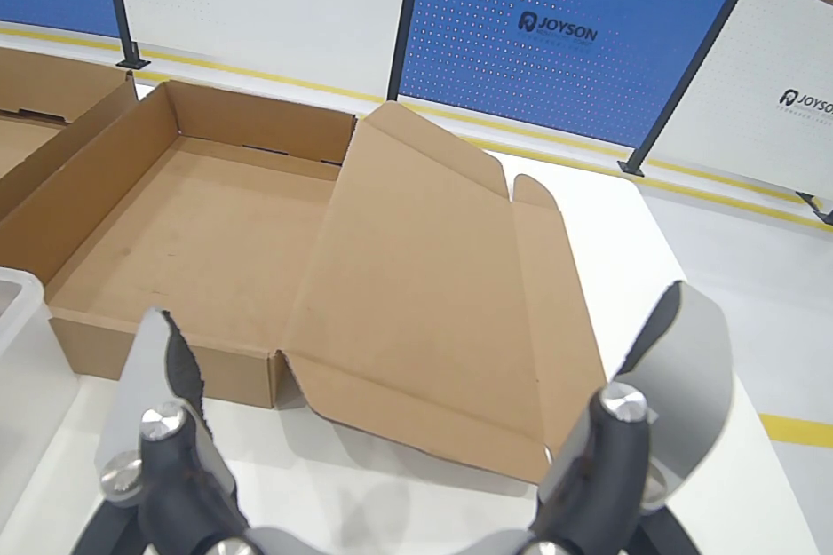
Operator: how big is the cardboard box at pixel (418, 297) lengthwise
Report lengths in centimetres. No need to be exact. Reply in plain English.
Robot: Looks like 48 cm.
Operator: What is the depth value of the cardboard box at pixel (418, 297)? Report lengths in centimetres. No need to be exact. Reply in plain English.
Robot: Maybe 34 cm.
